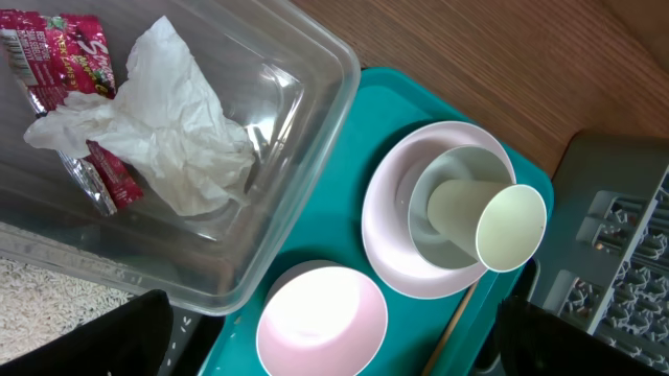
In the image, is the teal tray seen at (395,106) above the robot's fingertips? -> yes
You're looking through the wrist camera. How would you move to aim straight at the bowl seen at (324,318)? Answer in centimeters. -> left: 1.1 / down: 19.1
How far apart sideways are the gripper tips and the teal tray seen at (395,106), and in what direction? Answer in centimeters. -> right: 5.9
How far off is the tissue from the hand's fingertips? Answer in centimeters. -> 20.5
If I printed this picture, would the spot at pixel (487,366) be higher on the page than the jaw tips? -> no
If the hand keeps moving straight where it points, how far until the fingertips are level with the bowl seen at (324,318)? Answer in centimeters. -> 17.5
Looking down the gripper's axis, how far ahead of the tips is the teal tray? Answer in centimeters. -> 26.4
